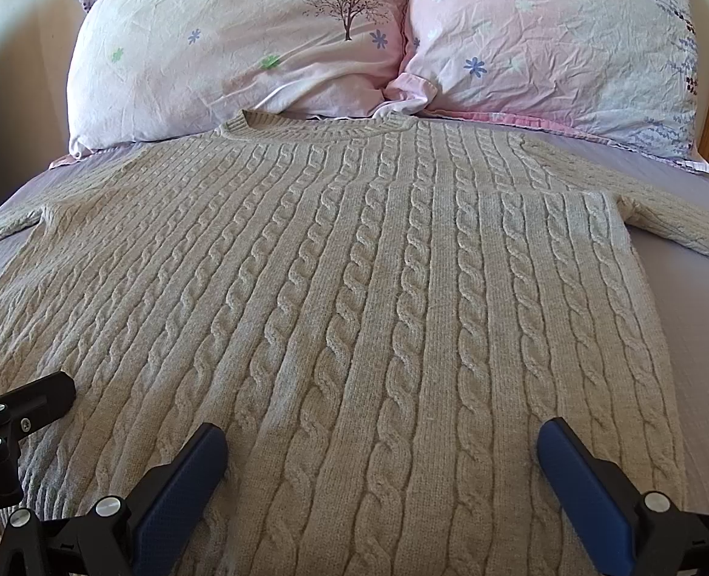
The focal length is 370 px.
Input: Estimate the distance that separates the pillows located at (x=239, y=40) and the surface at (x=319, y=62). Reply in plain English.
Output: The real-world distance between the pillows located at (x=239, y=40) and the surface at (x=319, y=62) is approximately 10.7 cm.
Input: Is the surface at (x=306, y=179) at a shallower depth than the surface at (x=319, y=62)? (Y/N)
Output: Y
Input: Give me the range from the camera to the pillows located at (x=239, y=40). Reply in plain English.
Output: Seen from the camera, the pillows located at (x=239, y=40) lies at a depth of 36.9 cm.
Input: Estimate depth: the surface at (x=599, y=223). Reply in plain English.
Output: In this image, the depth of the surface at (x=599, y=223) is roughly 19.0 cm.
